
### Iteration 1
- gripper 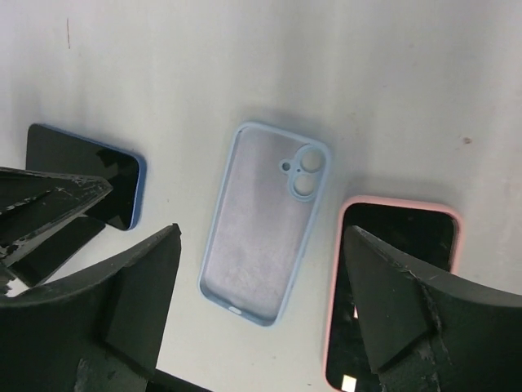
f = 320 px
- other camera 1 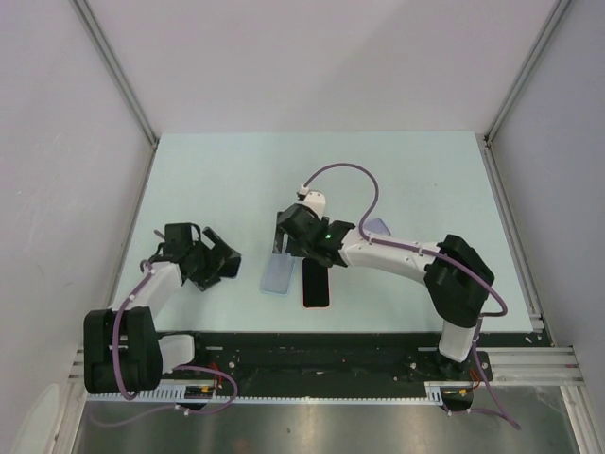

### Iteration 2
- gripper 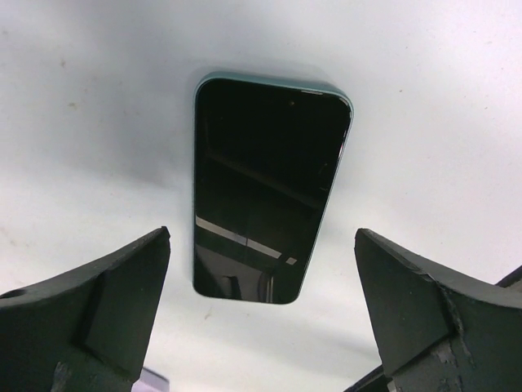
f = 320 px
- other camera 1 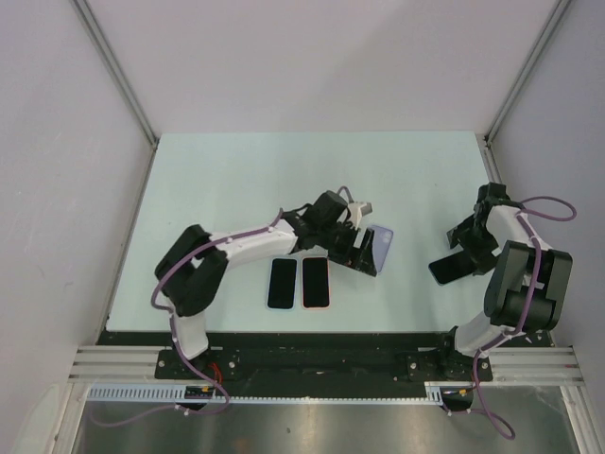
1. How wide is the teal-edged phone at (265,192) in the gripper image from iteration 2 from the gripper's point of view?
Approx. 7 cm.
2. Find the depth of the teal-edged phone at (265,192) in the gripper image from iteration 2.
Approx. 17 cm.
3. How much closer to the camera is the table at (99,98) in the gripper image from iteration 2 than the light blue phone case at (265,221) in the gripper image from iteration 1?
10 cm.
